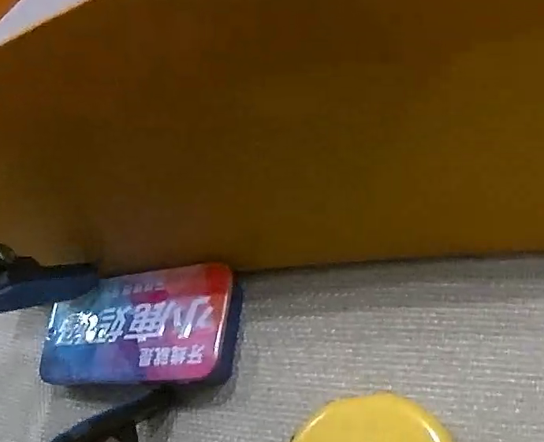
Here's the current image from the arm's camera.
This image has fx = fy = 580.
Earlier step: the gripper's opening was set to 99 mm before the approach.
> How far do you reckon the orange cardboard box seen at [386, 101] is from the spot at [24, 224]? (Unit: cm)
My estimate is 14.2 cm.
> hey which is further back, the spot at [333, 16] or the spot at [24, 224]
It's the spot at [24, 224].
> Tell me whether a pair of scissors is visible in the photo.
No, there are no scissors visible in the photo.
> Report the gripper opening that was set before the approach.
The gripper opening was set to 99 mm.
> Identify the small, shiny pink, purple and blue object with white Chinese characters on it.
It is a small, flat case with rounded corners, seen upside down.
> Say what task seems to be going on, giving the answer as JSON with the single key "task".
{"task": "grasping or releasing a small colourful case with a gripper"}
